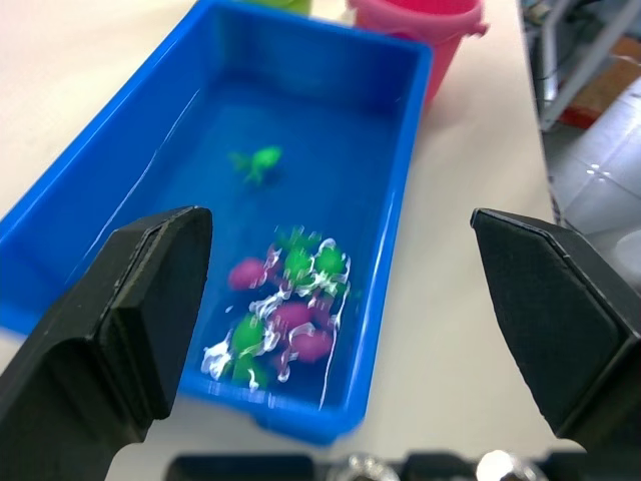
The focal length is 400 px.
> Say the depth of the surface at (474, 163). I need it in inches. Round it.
roughly 14 in
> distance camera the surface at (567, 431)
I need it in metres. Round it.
roughly 0.07 m
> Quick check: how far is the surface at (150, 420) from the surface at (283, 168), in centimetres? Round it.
roughly 25 cm
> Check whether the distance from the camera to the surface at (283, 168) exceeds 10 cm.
yes
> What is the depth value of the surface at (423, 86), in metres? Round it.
roughly 0.29 m
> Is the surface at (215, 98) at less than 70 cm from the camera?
yes
